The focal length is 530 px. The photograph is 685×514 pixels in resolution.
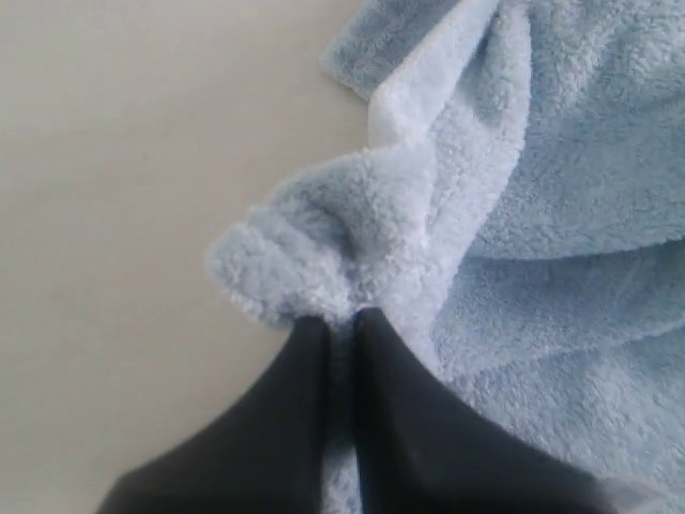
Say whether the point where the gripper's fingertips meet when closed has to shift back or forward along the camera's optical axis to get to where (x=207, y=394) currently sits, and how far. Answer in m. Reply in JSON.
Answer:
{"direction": "forward", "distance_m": 0.109}

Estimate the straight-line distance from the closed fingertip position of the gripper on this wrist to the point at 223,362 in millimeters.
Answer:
127

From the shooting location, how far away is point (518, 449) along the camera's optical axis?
64 millimetres

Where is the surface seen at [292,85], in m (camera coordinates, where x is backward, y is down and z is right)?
(-0.262, -0.073, -0.024)

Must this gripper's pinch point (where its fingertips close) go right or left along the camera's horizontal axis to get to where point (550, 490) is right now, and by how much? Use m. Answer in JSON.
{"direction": "right", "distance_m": 0.019}

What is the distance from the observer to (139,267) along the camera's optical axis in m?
0.24

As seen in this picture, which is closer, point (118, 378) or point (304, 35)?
point (118, 378)

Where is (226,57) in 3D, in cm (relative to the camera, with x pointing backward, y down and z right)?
(-26.4, -8.8, -5.7)

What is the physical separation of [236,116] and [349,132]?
56 mm

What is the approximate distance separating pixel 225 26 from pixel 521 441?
253 mm

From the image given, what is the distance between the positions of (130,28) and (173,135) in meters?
0.06

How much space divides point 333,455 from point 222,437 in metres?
0.06

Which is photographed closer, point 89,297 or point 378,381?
point 378,381

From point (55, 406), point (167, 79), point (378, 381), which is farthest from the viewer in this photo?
point (167, 79)

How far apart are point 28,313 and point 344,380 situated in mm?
187

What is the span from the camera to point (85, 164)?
0.25m

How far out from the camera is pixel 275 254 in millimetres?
127

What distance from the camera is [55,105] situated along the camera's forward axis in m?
0.26

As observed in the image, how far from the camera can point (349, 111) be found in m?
0.26

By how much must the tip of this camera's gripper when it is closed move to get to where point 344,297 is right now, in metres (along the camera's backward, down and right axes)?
(-0.004, -0.017, -0.001)

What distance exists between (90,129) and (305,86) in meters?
0.10

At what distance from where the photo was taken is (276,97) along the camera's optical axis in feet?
0.85

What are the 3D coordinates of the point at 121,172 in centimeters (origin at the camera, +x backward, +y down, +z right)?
(-25.0, -2.8, -10.3)

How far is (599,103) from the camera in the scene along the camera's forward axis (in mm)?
223

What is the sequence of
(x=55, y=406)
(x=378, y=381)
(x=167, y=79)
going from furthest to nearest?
1. (x=167, y=79)
2. (x=55, y=406)
3. (x=378, y=381)

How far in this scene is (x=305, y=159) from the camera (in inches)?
9.98
